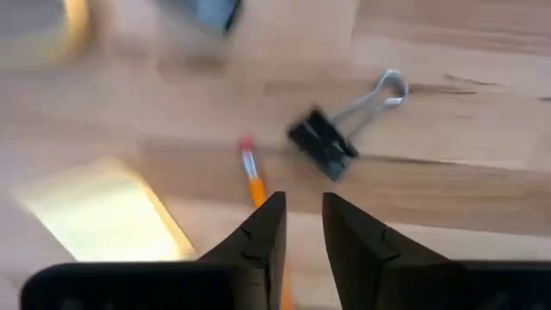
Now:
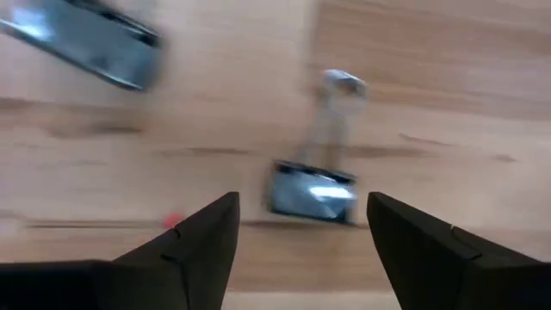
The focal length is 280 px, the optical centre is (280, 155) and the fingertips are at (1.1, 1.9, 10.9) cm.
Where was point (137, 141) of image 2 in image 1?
[220, 79]
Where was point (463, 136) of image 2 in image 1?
[511, 77]
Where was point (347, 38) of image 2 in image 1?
out of view
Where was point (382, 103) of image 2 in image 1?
[427, 46]
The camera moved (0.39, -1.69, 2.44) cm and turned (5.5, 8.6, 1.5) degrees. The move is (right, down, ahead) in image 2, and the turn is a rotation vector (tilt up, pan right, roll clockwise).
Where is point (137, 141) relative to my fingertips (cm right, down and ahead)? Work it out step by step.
Same point in image 1: (220, 79)
Lens distortion: small
Without the rotation = (220, 79) rotated by (-5.5, -8.6, -1.5) degrees = (174, 107)
Parallax in x = 174 − 137 = 37 px
Pixels from centre = 174 − 280 = -106 px
Depth = (focal length × move right − pixels from centre × move ahead) / parallax = (280 × 0.39 − (-106) × 2.44) / 37 = (109.2 − (-258.64)) / 37 = 367.84 / 37 = 9.9 cm
Right of the camera = (x − centre x) × depth / focal length = (137 − 280) × 9.9 / 280 = -5.1 cm
Down from the camera = (y − centre y) × depth / focal length = (141 − 155) × 9.9 / 280 = -0.5 cm
From the fingertips = (right, down, depth) − fingertips = (-5.1, -0.5, 9.9) − (1.1, 1.9, 10.9) = (-6.2, -2.4, -1.0) cm
If I closed now, would that point be between the fingertips? no
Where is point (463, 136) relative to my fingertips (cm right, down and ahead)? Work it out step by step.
Same point in image 1: (511, 77)
Lens distortion: small
Without the rotation = (511, 77) rotated by (-5.5, -8.6, -1.5) degrees = (442, 107)
Parallax in y = 107 − 136 = -29 px
Pixels from centre = 107 − 155 = -48 px
Depth = (focal length × move down − pixels from centre × move ahead) / parallax = (280 × (-1.69) − (-48) × 2.44) / (-29) = (-473.2 − (-117.12)) / (-29) = -356.08 / (-29) = 12.3 cm
Right of the camera = (x − centre x) × depth / focal length = (463 − 280) × 12.3 / 280 = 8.0 cm
Down from the camera = (y − centre y) × depth / focal length = (136 − 155) × 12.3 / 280 = -0.8 cm
From the fingertips = (right, down, depth) − fingertips = (8.0, -0.8, 12.3) − (1.1, 1.9, 10.9) = (6.9, -2.7, 1.4) cm
If I closed now, would that point be between the fingertips? no
